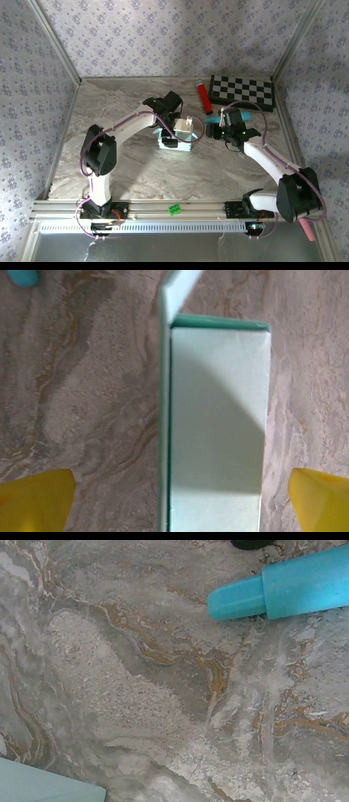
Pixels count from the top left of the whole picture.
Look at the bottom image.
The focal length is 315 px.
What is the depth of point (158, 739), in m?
0.22
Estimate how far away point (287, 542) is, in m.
0.21
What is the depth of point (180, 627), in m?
0.23
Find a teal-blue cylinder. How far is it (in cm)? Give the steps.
Pixel: (325, 581)
Endpoints: (307, 555), (321, 610)
Size in the image = √((321 − 307)² + (610 − 555)²) = 57 px
Real size ≈ 3.1 cm
Depth = focal length × real size / size in the image = 315 × 3.1 / 57 = 17.1 cm
